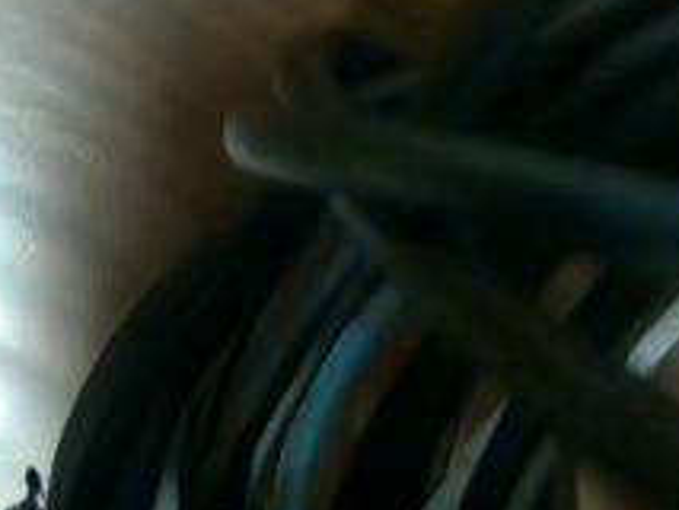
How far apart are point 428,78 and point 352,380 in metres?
0.032

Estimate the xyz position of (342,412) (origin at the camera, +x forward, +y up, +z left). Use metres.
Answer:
(0.113, -0.017, 0.000)

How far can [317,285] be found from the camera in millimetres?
105

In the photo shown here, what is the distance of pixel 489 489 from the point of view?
0.116 m

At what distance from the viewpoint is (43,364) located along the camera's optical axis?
111mm

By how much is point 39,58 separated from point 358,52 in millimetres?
32

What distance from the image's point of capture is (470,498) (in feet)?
0.382

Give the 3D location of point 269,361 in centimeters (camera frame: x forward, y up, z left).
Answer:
(10.6, -1.1, 0.7)

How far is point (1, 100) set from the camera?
10.2 centimetres

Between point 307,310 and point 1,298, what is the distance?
1.30 inches

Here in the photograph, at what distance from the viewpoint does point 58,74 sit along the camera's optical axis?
0.102 meters

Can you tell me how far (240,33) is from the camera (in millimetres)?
104

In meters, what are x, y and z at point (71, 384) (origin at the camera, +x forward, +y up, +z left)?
(0.112, -0.014, 0.030)

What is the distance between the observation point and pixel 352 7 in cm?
10.5

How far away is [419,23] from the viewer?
0.350ft
